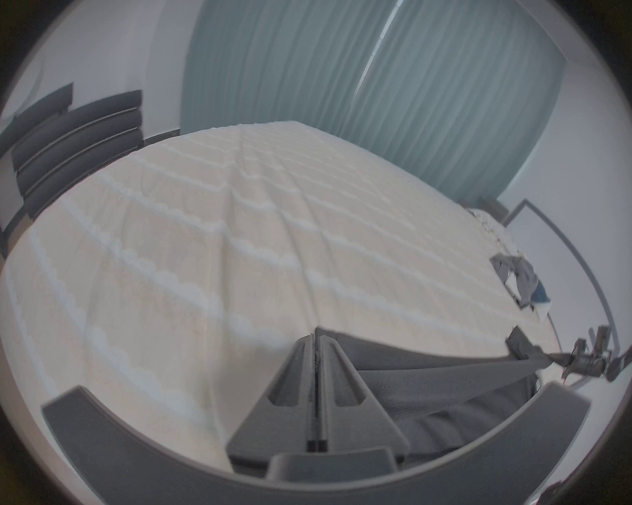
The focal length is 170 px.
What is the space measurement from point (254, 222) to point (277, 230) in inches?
1.18

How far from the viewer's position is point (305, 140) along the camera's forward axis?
1.900 ft

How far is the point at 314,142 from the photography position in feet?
1.98

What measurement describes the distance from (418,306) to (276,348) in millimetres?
182

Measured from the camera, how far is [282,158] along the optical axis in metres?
0.38

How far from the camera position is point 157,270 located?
0.390 ft

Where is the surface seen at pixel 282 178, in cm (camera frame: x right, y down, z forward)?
(-5.9, -13.8, 29.9)

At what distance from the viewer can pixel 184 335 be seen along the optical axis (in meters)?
0.10

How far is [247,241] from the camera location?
17.7 centimetres

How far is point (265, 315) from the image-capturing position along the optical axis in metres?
0.13

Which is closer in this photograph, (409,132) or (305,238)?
(305,238)

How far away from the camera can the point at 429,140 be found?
3.537 ft

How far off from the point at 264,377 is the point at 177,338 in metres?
0.07

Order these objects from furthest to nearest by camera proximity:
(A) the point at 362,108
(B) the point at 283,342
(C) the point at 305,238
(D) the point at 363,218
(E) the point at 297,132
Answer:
(A) the point at 362,108 > (E) the point at 297,132 > (D) the point at 363,218 > (C) the point at 305,238 > (B) the point at 283,342

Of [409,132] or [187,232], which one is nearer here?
[187,232]

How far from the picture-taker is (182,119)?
52.22 inches

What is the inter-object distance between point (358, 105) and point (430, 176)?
0.87m

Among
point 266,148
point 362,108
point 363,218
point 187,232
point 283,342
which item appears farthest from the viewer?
point 362,108

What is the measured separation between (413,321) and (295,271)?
0.496 feet

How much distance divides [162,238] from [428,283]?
0.35m

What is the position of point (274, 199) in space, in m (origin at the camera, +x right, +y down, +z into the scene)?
(-0.059, -0.080, 0.244)

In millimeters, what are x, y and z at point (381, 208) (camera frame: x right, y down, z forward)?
(147, -97, 355)
